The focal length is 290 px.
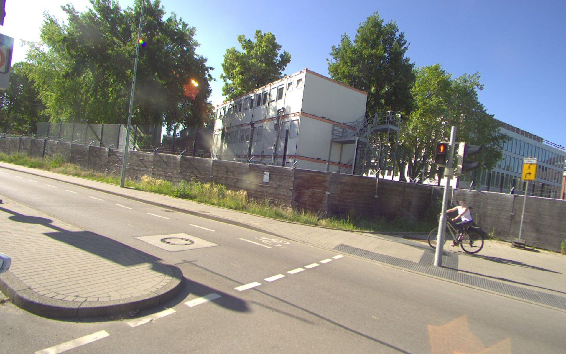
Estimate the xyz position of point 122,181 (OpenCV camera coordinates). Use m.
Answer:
(-8.88, -0.17, 15.96)

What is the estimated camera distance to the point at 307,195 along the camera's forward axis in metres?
12.3

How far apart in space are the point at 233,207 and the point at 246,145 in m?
13.9

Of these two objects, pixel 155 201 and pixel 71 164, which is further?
pixel 71 164

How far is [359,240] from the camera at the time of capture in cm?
925

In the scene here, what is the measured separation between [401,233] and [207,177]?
962cm

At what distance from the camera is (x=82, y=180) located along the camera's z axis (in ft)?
57.1

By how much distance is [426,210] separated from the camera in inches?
602

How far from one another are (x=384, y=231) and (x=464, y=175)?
4.53 metres

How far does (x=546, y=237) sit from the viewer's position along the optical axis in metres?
12.2

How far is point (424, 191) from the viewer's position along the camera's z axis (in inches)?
588

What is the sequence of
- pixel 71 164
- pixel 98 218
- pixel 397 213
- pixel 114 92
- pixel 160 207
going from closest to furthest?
pixel 98 218, pixel 160 207, pixel 397 213, pixel 71 164, pixel 114 92

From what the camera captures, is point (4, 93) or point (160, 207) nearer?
point (160, 207)

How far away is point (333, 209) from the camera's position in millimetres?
12231

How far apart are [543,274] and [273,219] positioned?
8.14 meters

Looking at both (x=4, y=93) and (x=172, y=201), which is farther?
(x=4, y=93)

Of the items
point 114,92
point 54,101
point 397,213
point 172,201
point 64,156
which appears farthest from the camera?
point 54,101

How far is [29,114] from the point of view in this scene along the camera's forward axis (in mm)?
58798

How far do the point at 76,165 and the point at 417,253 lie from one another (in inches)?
912

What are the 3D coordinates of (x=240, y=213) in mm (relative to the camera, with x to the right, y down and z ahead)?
(-1770, 1085, 11649)

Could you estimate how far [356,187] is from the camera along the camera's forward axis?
41.4 ft

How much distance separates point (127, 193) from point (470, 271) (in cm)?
1389

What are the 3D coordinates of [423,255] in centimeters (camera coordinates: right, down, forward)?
(404, 196, 842)
